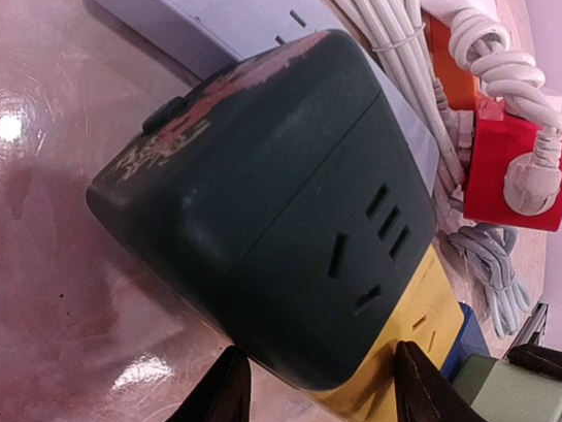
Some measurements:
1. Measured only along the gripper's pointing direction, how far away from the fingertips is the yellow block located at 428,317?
14 millimetres
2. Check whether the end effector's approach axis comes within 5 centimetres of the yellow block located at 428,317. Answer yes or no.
Yes
